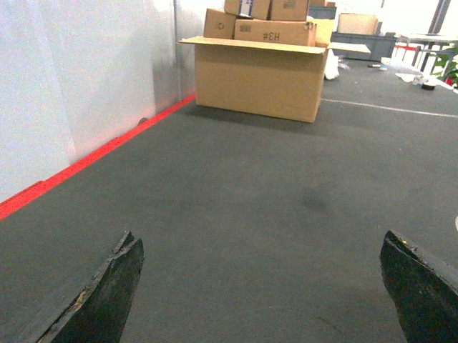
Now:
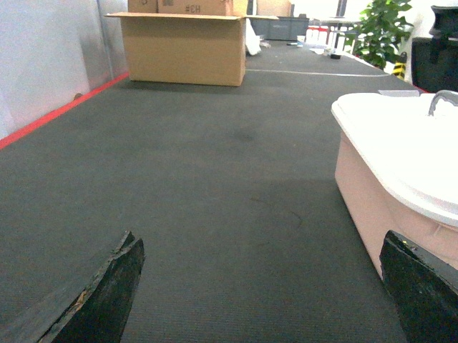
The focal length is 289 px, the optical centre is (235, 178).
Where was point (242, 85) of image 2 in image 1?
[315, 121]
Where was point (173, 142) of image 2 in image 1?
[230, 200]
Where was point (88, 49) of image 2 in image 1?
[159, 73]
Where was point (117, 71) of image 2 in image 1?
[185, 92]
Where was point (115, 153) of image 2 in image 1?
[164, 210]
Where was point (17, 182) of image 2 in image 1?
[57, 238]
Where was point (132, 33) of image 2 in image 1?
[205, 59]
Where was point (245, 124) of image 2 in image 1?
[316, 182]
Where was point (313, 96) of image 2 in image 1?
[401, 145]
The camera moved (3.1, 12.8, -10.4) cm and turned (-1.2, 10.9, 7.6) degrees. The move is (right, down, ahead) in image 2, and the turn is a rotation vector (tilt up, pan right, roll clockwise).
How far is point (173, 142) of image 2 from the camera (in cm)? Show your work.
Match in image 1: (230, 200)
Lens distortion: small
Corrected for the turn = (230, 200) rotated by (1.2, -10.9, -7.6) degrees = (177, 198)
Disparity in y = 198 - 142 = 56 px
Pixels from centre = 198 - 178 = 20 px
Depth = (focal length · move down - pixels from centre · move ahead) / disparity = (289 · 12.8 - 20 · (-10.4)) / 56 = (3699.2 - (-208)) / 56 = 3907.2 / 56 = 69.8 cm
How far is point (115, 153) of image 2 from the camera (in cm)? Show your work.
Match in image 1: (164, 210)
Lens distortion: small
Corrected for the turn = (164, 210) rotated by (1.2, -10.9, -7.6) degrees = (107, 219)
Disparity in y = 219 - 153 = 66 px
Pixels from centre = 219 - 178 = 41 px
Depth = (focal length · move down - pixels from centre · move ahead) / disparity = (289 · 12.8 - 41 · (-10.4)) / 66 = (3699.2 - (-426.4)) / 66 = 4125.6 / 66 = 62.5 cm
